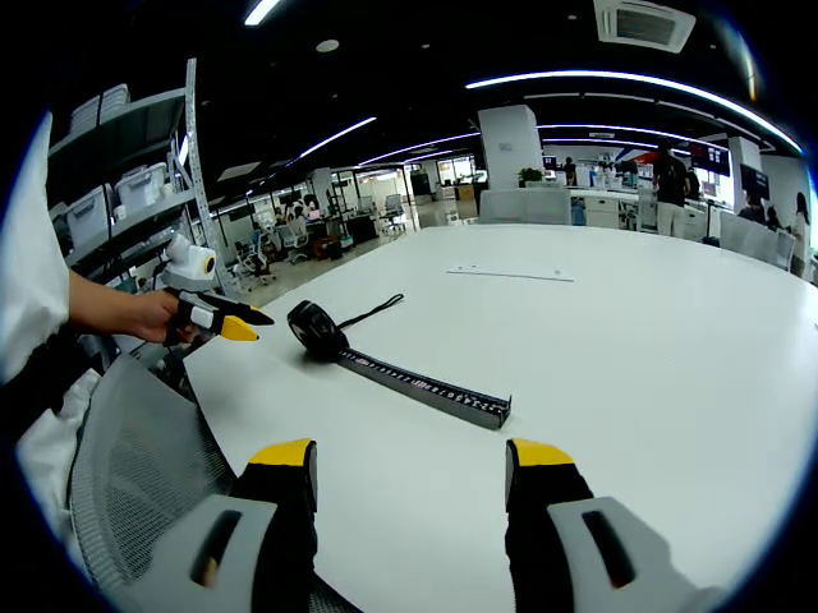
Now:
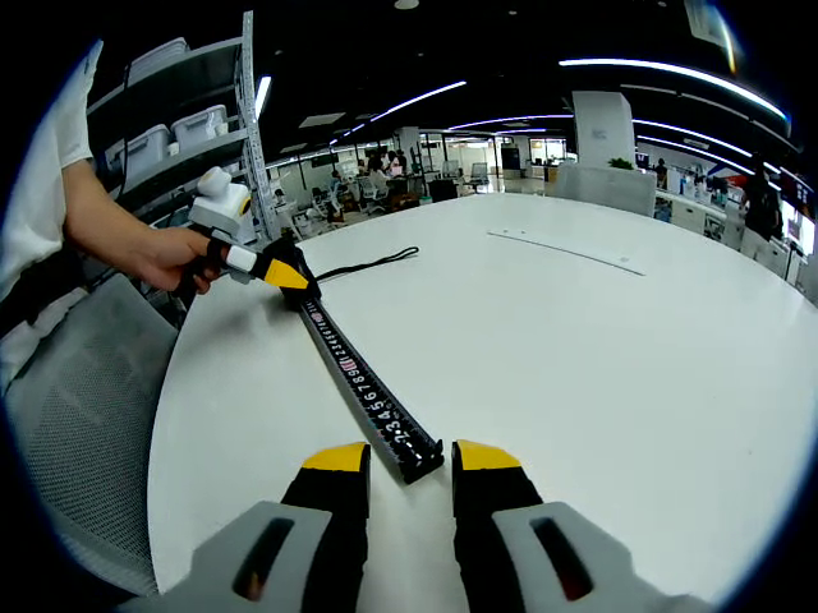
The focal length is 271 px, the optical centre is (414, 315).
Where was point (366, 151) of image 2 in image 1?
[280, 198]
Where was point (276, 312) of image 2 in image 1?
[307, 364]
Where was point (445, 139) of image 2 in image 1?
[356, 176]
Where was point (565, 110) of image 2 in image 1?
[471, 129]
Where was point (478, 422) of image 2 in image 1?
[518, 391]
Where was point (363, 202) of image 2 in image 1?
[284, 251]
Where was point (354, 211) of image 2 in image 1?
[278, 261]
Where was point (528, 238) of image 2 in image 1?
[481, 269]
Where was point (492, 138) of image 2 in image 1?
[401, 167]
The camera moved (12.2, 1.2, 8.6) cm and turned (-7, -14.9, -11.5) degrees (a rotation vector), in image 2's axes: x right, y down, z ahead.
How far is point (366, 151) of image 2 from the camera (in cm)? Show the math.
In image 1: (280, 198)
Lens distortion: too large to triangulate
Depth ≈ 532.6 cm
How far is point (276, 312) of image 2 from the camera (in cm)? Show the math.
In image 1: (307, 364)
Lens distortion: too large to triangulate
Depth ≈ 32.9 cm
